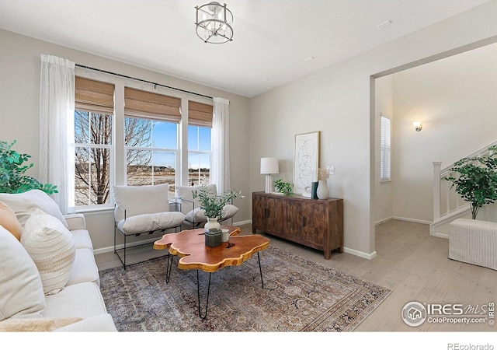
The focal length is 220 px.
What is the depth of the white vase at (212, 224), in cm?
226.6
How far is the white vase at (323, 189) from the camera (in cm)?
319.5
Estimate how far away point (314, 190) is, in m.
3.29
